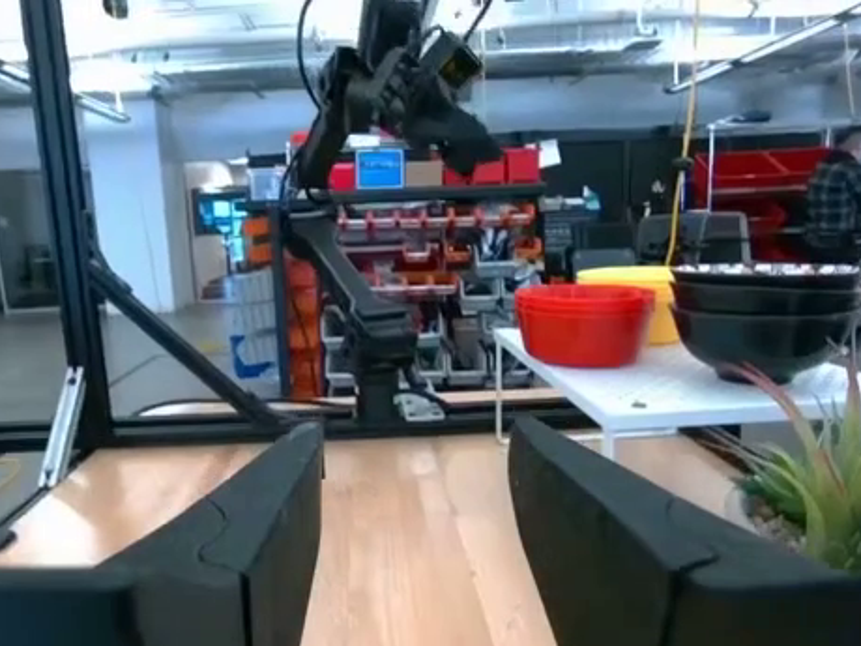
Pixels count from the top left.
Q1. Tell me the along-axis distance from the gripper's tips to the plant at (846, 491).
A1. About 4.2 in

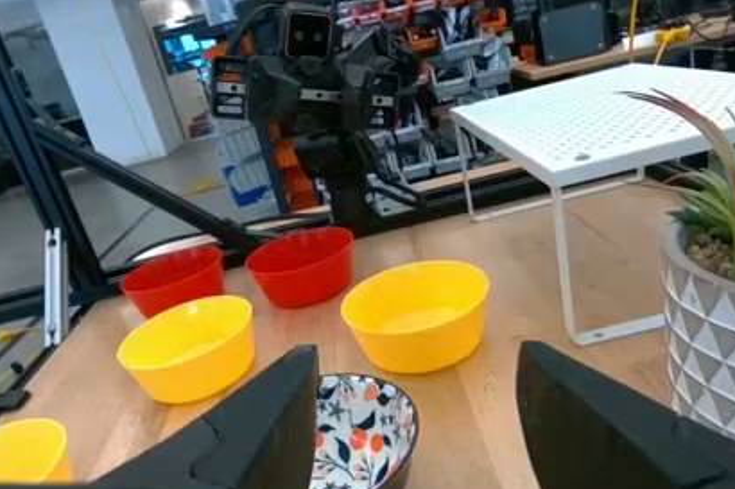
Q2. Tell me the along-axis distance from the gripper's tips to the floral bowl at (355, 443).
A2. About 7.5 in

